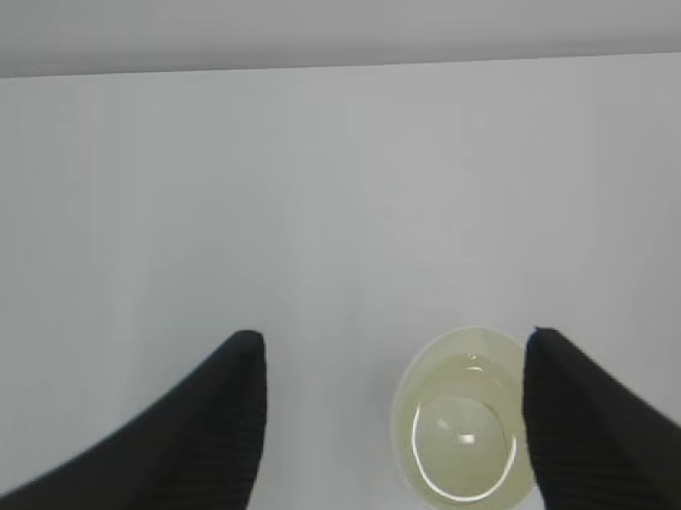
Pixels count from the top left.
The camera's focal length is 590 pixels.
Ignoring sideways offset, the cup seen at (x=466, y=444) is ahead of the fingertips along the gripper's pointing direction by 151 mm.
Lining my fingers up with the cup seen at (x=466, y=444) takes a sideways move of 41 mm to the right.
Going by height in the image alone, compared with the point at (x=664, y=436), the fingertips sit higher.
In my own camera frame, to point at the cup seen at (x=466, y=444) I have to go down.
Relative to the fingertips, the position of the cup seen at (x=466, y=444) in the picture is lower.
